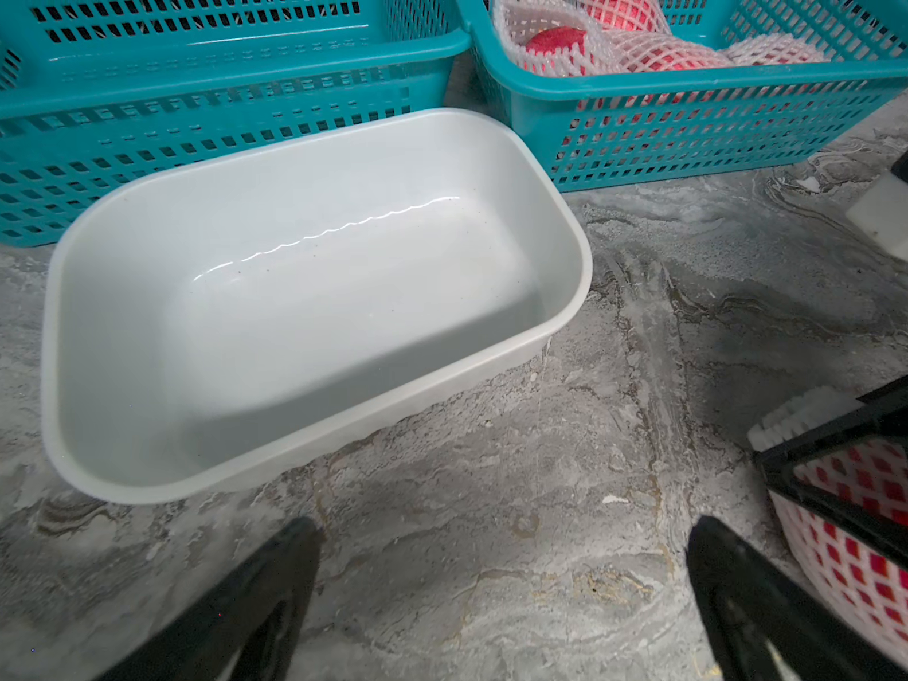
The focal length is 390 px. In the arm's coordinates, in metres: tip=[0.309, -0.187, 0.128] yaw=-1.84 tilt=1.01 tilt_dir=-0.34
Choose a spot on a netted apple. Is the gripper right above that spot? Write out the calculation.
Netted apple: pixel (893, 572)
Spot straight below the gripper: (482, 557)
Error right in the image ≈ 0.166 m
Error up in the image ≈ -0.008 m
Image right, in the arm's axes = (cos(yaw), sin(yaw)) = (cos(-1.84), sin(-1.84)) = (-0.266, -0.964)
Image up, in the arm's axes = (-sin(yaw), cos(yaw)) = (0.964, -0.266)
Move = error right · image right + error up · image up = 0.166 · (-0.266, -0.964) + (-0.008) · (0.964, -0.266) = (-0.052, -0.158) m
Goal = tip + move = (0.309, -0.187) + (-0.052, -0.158) = (0.257, -0.345) m
Length of the move = √((-0.052)² + (-0.158)²) = 0.166 m
Lined up (within 0.02 m)? 0.166 ≥ 0.02, so no
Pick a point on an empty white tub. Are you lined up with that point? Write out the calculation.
Empty white tub: pixel (560, 226)
Spot straight below the gripper: (482, 557)
Error right in the image ≈ 0.038 m
Error up in the image ≈ 0.154 m
Image right, in the arm's axes = (cos(yaw), sin(yaw)) = (cos(-1.84), sin(-1.84)) = (-0.266, -0.964)
Image up, in the arm's axes = (-sin(yaw), cos(yaw)) = (0.964, -0.266)
Move = error right · image right + error up · image up = 0.038 · (-0.266, -0.964) + 0.154 · (0.964, -0.266) = (0.138, -0.078) m
Goal = tip + move = (0.309, -0.187) + (0.138, -0.078) = (0.447, -0.265) m
Length of the move = √(0.138² + (-0.078)²) = 0.159 m
Lined up (within 0.02 m)? 0.159 ≥ 0.02, so no
